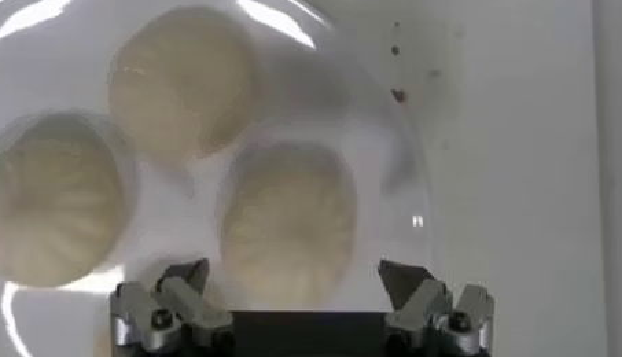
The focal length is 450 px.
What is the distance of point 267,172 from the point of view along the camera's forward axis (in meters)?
0.266

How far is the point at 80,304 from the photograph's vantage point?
0.249 meters

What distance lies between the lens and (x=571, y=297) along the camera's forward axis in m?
0.324

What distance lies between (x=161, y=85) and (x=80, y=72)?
4.6 cm

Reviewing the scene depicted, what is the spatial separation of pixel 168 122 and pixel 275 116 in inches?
2.49

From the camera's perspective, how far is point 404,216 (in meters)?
0.280

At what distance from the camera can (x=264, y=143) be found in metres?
0.269

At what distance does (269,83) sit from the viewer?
26.4 centimetres

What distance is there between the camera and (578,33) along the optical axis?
31.8cm

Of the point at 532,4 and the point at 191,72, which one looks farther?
the point at 532,4

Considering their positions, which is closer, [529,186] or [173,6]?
[173,6]

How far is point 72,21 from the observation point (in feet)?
0.775

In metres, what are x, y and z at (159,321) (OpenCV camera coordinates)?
(-0.049, 0.046, 0.142)

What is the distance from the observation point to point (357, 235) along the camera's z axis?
0.921ft

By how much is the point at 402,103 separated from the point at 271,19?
0.099 meters

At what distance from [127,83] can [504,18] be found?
0.809 feet

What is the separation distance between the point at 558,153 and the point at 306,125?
177 millimetres

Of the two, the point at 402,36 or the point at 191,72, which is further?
the point at 402,36

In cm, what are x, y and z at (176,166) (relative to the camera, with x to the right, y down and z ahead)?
(-8.0, -0.7, 25.9)

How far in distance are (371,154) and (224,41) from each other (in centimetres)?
10.8

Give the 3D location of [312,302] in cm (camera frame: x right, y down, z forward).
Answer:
(0.0, 7.5, 27.6)
